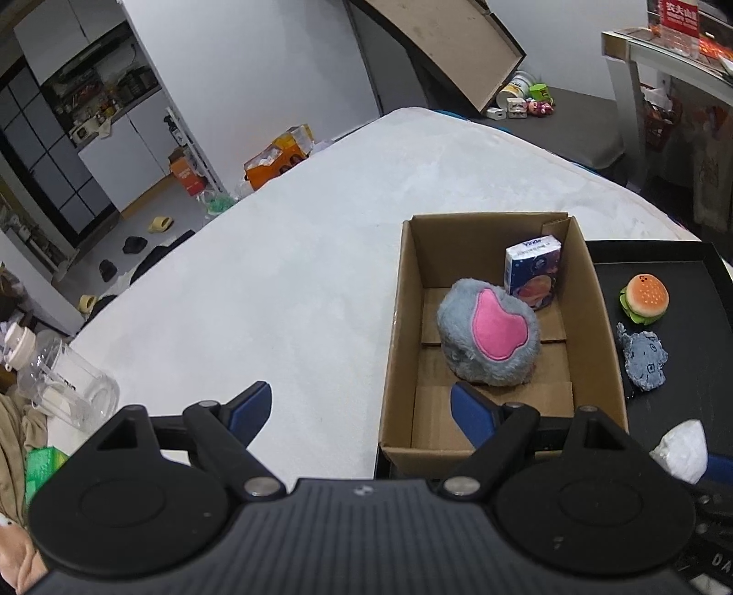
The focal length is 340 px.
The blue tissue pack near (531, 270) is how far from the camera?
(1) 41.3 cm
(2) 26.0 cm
2
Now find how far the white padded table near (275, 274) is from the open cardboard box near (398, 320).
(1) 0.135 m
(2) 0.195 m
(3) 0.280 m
3
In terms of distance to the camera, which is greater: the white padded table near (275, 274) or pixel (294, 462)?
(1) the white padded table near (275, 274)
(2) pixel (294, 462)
1
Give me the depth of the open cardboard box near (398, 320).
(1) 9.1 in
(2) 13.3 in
1
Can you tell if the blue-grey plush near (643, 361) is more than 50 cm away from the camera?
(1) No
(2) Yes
1
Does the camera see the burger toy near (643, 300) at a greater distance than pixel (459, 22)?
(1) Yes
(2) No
2
